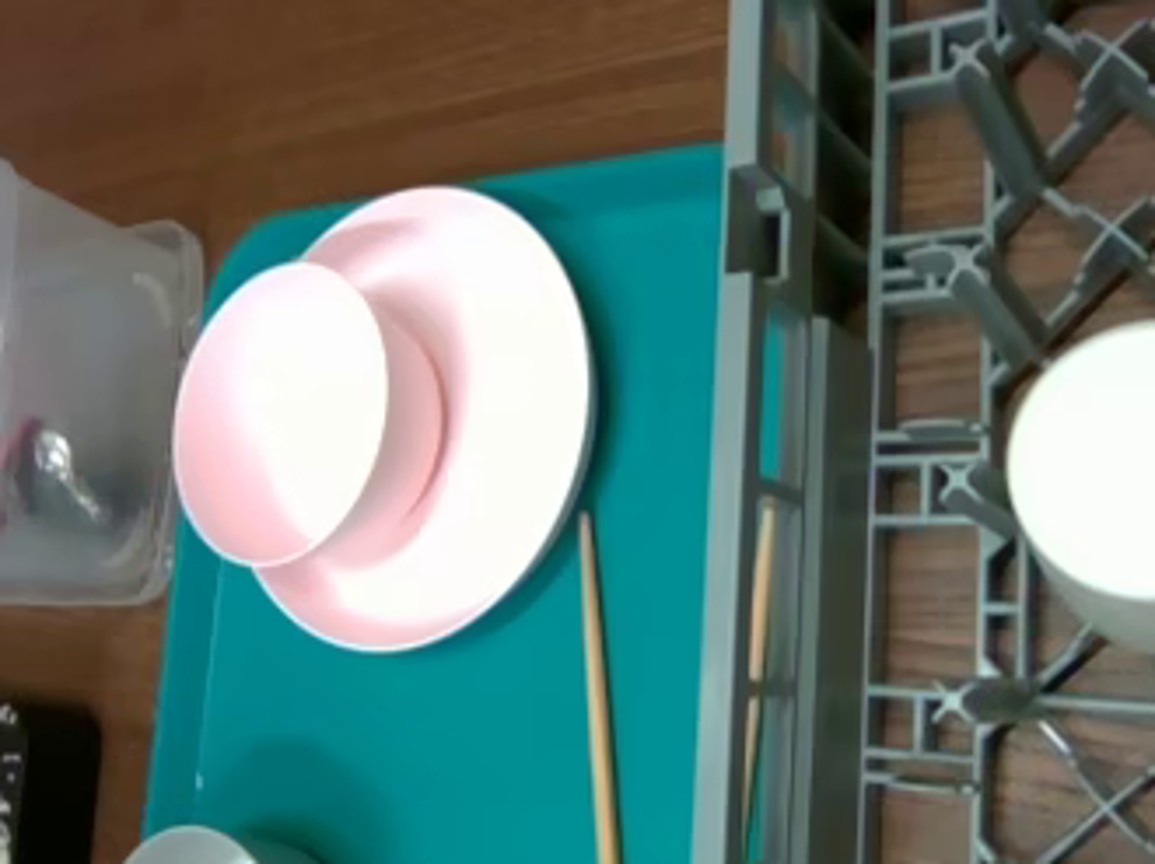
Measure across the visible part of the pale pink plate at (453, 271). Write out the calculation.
Physical size: about 18.0 cm
Edges: (404, 649), (470, 192)
Apparent size = sqrt((470 - 404)^2 + (649 - 192)^2) = 462 px
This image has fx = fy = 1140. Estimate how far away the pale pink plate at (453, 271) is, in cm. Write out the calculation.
Distance from the camera = focal length * physical size / apparent size = 1140 * 18.0 / 462 = 44.4 cm
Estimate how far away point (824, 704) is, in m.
0.318
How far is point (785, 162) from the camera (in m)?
0.328
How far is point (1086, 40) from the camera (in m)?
0.325
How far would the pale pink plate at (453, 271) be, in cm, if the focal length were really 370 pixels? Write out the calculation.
Distance from the camera = focal length * physical size / apparent size = 370 * 18.0 / 462 = 14.4 cm
